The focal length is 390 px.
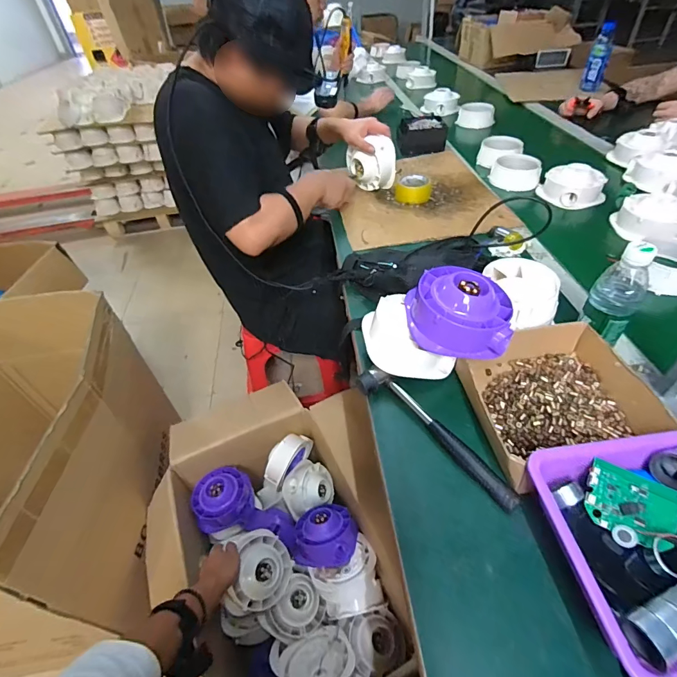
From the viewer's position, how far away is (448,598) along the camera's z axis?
390mm

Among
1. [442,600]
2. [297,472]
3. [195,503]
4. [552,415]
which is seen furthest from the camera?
[297,472]

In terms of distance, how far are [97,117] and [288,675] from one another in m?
2.231

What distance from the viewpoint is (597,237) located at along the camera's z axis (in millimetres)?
878

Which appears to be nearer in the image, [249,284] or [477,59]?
[249,284]

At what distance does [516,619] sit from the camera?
0.374m

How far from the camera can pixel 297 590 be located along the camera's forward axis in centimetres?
80.7

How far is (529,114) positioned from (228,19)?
123.9 centimetres

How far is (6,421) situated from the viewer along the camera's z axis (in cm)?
97.8

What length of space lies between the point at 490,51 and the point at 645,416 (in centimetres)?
188.7

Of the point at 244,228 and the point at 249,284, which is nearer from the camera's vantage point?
the point at 244,228

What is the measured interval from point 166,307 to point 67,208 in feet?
3.518

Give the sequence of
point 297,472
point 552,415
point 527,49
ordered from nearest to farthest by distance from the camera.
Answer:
point 552,415 → point 297,472 → point 527,49

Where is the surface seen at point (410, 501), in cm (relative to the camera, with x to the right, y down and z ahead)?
(8.5, 19.3, 46.0)

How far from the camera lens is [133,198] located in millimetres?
2218

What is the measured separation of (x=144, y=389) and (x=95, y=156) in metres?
1.574

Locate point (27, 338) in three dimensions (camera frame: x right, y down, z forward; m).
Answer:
(-0.834, -0.001, 1.041)

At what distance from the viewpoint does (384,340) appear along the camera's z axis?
0.593 m

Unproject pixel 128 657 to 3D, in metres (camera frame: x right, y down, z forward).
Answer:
(-0.185, 0.281, 0.342)

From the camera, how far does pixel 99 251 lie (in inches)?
82.87

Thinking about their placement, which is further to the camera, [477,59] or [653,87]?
[477,59]

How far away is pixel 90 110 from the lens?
1.793 m

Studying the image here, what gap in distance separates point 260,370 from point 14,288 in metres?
0.960
